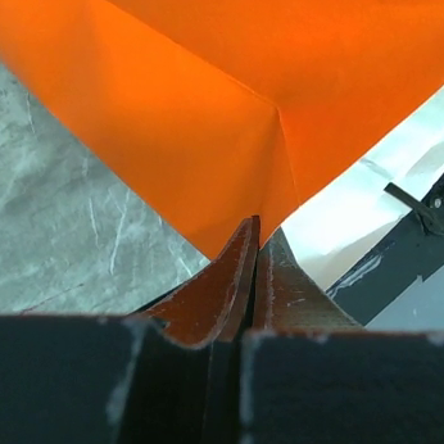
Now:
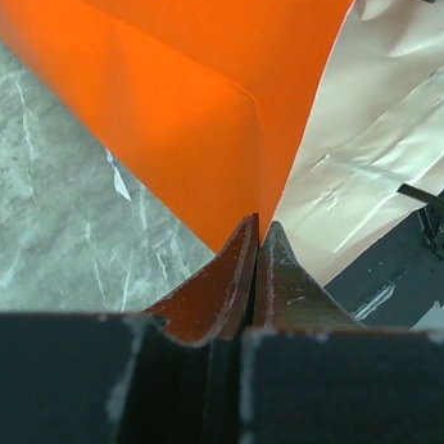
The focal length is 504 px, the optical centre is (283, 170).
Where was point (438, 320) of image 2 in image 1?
[419, 295]
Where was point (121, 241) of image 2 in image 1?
[117, 183]
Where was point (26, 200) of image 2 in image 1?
[22, 129]
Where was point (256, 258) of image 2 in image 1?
on the gripper
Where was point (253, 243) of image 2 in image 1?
on the gripper
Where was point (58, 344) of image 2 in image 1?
on the gripper
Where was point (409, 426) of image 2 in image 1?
on the gripper
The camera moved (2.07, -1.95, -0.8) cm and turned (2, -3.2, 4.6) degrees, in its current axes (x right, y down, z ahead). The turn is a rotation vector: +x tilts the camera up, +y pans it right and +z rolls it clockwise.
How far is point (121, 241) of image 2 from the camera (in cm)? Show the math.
In image 1: (117, 183)
Lens distortion: small
With the camera's turn undone = (117, 183) rotated by (-2, 3.2, -4.6) degrees = (150, 212)
Parallax in x = 150 − 121 = 29 px
Pixels from centre = 150 − 283 = -133 px
Depth = (focal length × move right − pixels from centre × move ahead) ÷ parallax = (504 × 2.07 − (-133) × (-0.8)) ÷ 29 = (1043.28 − 106.4) ÷ 29 = 936.88 ÷ 29 = 32.3 cm
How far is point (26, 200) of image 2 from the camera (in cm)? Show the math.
In image 1: (22, 129)
Lens distortion: small
With the camera's turn undone = (22, 129) rotated by (-2, 3.2, -4.6) degrees = (55, 167)
Parallax in y = 167 − 200 = -33 px
Pixels from centre = 167 − 170 = -3 px
Depth = (focal length × move down − pixels from centre × move ahead) ÷ parallax = (504 × (-1.95) − (-3) × (-0.8)) ÷ (-33) = (-982.8 − 2.4) ÷ (-33) = -985.2 ÷ (-33) = 29.9 cm
